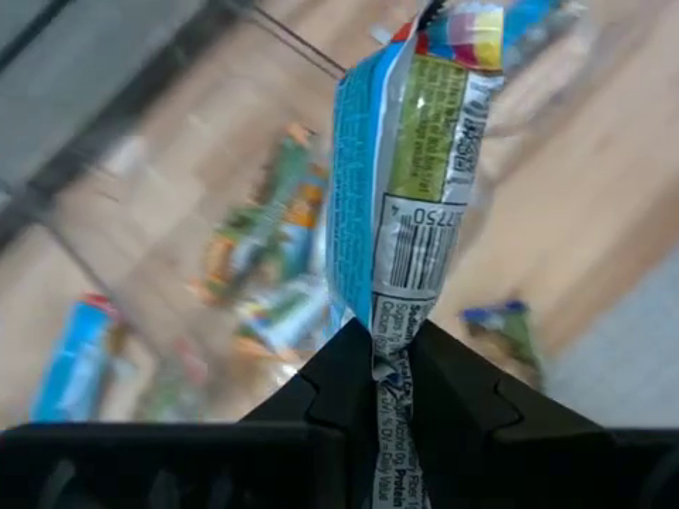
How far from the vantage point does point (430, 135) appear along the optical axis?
0.262ft

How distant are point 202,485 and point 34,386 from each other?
376 mm

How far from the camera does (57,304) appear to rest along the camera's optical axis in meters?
0.35

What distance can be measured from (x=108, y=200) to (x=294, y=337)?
200 millimetres

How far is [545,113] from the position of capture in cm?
30.5

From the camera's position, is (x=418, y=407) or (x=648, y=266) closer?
(x=418, y=407)

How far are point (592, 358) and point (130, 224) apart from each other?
329 millimetres

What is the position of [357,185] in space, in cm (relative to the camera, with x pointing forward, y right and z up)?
(9.0, 0.4, 1.3)

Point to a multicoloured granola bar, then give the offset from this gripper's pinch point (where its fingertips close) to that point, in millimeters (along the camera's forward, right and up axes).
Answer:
(405,168), offset (-28, -1, 35)

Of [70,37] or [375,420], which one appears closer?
[375,420]

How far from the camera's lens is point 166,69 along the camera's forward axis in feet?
1.22

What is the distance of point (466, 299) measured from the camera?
0.29 meters

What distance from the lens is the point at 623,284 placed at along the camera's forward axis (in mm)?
272

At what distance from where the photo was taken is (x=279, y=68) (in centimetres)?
35.4

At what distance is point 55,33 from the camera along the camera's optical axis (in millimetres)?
402

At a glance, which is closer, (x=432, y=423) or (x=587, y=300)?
(x=432, y=423)

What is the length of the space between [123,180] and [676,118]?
391 mm

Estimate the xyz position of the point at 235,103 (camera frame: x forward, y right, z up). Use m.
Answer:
(0.353, -0.080, 0.115)
